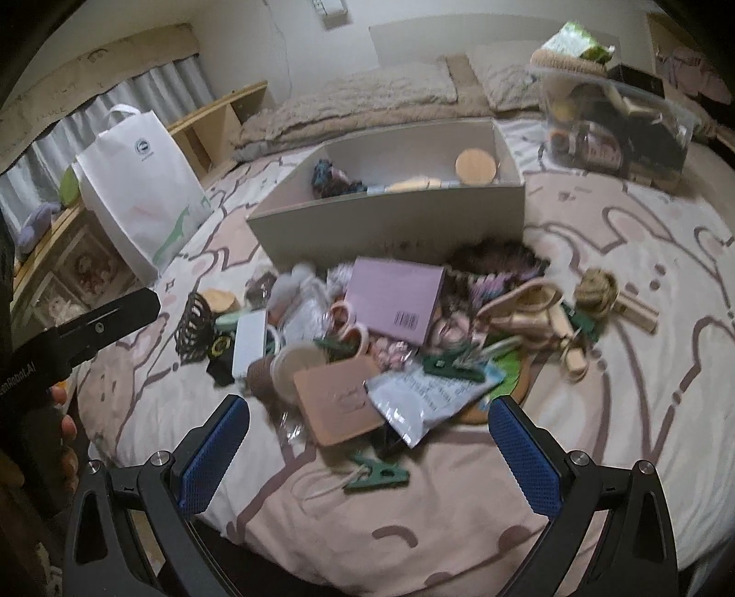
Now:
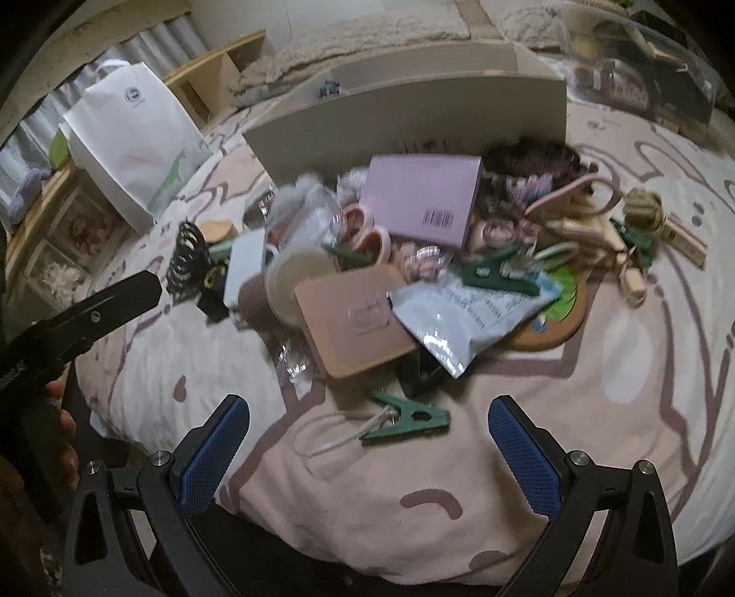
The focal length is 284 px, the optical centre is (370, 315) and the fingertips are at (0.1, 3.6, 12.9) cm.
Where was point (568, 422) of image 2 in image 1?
[503, 479]
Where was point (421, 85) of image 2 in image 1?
[399, 196]
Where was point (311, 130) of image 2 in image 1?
[305, 226]
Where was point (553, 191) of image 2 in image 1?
[503, 294]
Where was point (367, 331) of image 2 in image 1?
[348, 411]
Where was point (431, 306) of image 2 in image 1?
[397, 392]
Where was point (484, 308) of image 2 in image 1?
[437, 395]
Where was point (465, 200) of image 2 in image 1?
[428, 306]
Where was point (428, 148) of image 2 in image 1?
[403, 249]
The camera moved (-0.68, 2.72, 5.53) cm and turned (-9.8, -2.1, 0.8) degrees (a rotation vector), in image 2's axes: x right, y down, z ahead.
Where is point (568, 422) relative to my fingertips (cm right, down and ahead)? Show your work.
Match in image 1: (503, 479)
Lens distortion: too large to triangulate
Estimated depth ~ 12.2 cm
Right of the camera ~ 11.1 cm
Down from the camera ~ 6.0 cm
From the fingertips = (right, down, depth) - fingertips = (11.1, 6.0, 12.2) - (0.1, 3.6, 12.9) = (11.0, 2.4, -0.7) cm
Would the fingertips close on that exact spot? no
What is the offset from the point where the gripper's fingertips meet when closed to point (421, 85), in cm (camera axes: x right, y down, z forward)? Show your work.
Match in image 1: (399, 196)
Lens distortion: too large to triangulate
Estimated depth ~ 15.7 cm
Right of the camera ~ 3.8 cm
Down from the camera ~ -17.2 cm
From the fingertips = (right, down, depth) - fingertips = (3.8, -17.2, 15.7) - (0.1, 3.6, 12.9) = (3.7, -20.8, 2.8) cm
Would the fingertips close on that exact spot? no
